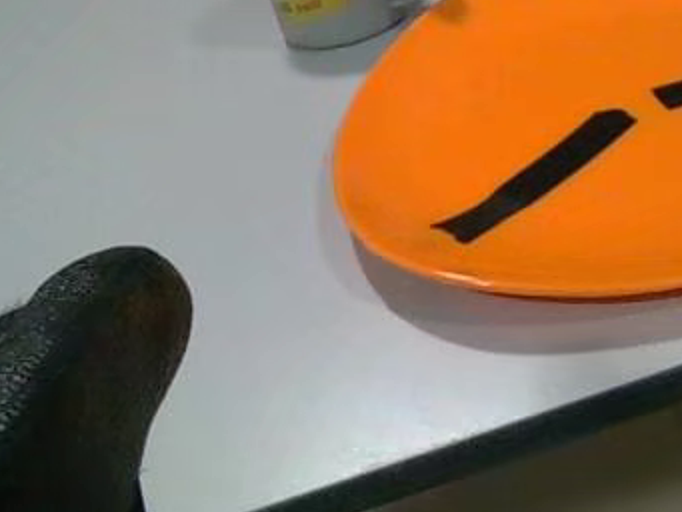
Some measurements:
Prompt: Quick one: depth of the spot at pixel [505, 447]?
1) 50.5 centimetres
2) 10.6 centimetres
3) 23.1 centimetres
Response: 3

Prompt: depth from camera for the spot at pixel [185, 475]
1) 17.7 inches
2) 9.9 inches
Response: 2

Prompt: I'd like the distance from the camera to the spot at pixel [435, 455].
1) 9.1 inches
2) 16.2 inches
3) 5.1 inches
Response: 1

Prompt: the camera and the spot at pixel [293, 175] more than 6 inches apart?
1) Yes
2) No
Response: 1

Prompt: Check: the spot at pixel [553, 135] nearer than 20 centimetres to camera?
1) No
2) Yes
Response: 1

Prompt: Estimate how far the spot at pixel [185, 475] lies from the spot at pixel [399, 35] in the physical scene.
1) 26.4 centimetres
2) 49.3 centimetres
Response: 1

